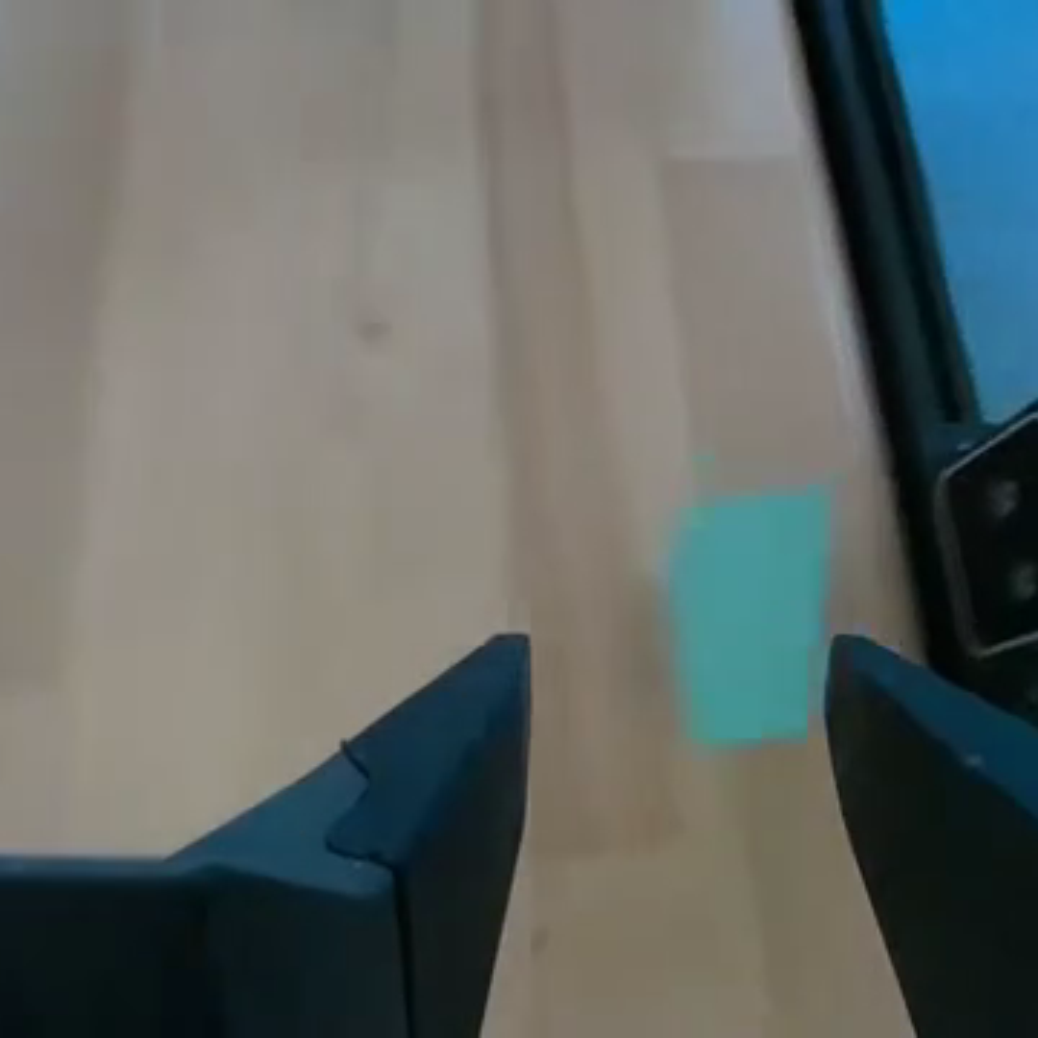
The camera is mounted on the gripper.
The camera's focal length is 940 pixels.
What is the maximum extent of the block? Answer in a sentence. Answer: I make the block about 2.6 inches.
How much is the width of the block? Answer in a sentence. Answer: I'd estimate 1.6 inches.
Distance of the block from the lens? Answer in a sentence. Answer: That's 9.5 inches.
